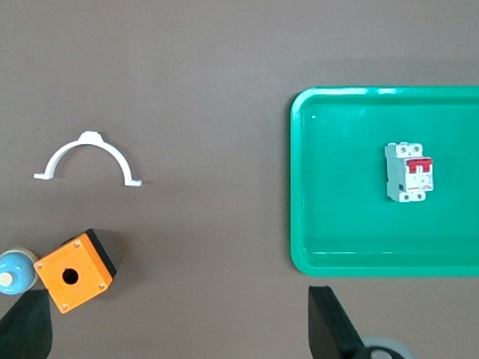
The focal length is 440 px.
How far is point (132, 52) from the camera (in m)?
0.63
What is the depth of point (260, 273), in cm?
63.9
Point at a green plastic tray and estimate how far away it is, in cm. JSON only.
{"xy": [469, 230], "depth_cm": 63.1}
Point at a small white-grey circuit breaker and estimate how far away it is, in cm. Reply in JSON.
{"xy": [408, 167], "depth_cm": 56.4}
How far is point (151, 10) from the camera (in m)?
0.63
